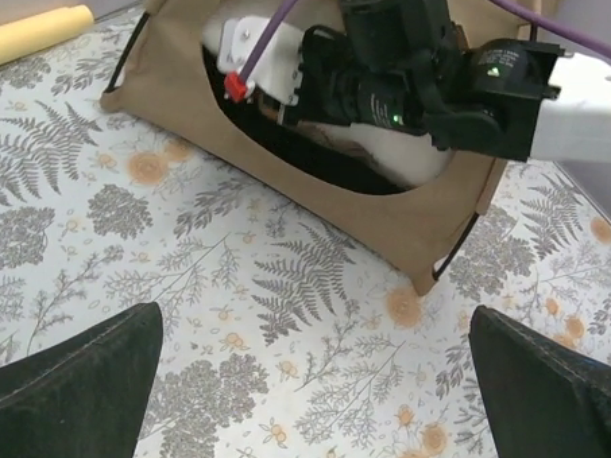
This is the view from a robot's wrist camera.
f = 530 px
[request] Depth estimate for the spot at (x=28, y=116), please.
[reply] Around 54.6 cm.
[request] Estimate the distance between the camera and the spot at (x=448, y=357).
[reply] Its depth is about 57.5 cm.
[request] what depth is the spot at (x=205, y=220) at
[reply] I'd say 55.6 cm.
